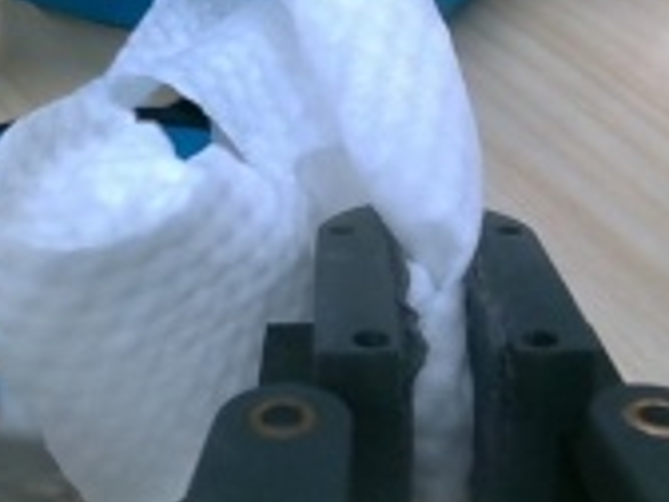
What distance separates the white wet wipe at pixel <236, 245> from the camera, in mm? Number only.

97

distance the spot at pixel <515, 77> and the white wet wipe at pixel <236, 245>
Measure in mm. Number only.

101

I'd like to know which is nearer the camera: the spot at pixel <483, 364> or the spot at pixel <647, 181>.

spot at pixel <483, 364>

Measure the straight-line distance from the spot at pixel <483, 364> to the spot at pixel <360, 193>. Measure in mm. Number only.

29

At what distance from the camera does the spot at pixel <181, 452> appear, in mm? Number only.

95

Guess how far the spot at pixel <627, 89> is from the lens. Measure in mm. Number only.

173

